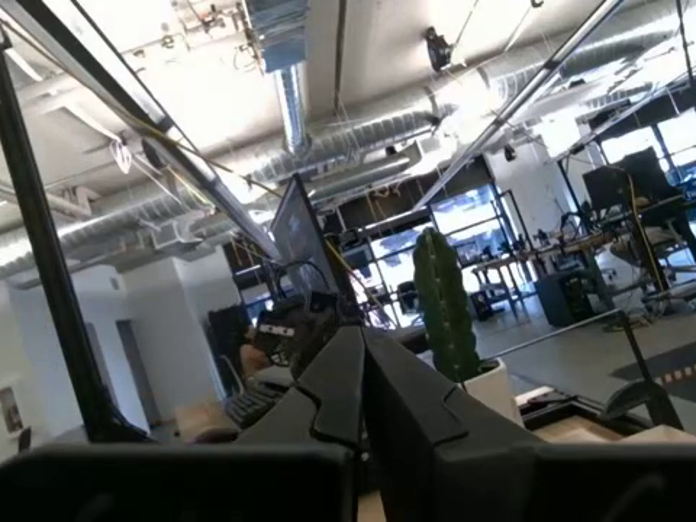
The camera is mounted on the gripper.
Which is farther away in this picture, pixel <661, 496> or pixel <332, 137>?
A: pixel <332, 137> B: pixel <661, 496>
A
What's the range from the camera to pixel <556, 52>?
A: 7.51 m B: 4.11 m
B
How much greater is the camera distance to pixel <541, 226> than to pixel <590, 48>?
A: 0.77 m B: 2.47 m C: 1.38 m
A
